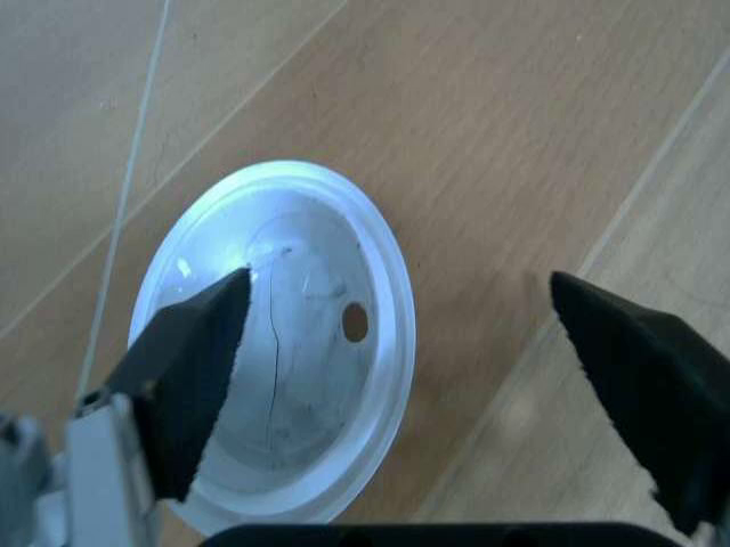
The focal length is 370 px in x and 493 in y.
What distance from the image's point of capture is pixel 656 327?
3.30 inches

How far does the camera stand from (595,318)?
0.100 metres

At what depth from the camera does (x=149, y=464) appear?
7.3 centimetres

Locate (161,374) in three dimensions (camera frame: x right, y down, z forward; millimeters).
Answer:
(-39, 14, 73)

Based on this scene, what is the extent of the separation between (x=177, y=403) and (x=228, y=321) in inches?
1.04

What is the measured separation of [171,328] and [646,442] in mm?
111

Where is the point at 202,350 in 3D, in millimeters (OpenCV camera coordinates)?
(-37, 13, 87)

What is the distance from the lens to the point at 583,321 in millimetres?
106

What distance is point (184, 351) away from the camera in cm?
8.0

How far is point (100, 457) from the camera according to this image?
0.200ft

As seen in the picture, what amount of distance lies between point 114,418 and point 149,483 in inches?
0.47

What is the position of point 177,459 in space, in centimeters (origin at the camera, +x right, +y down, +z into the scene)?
(-3.8, 2.9, 7.8)

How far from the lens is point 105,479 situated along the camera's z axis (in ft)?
0.195

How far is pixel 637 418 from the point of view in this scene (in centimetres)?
8.6

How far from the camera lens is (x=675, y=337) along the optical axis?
3.18 inches
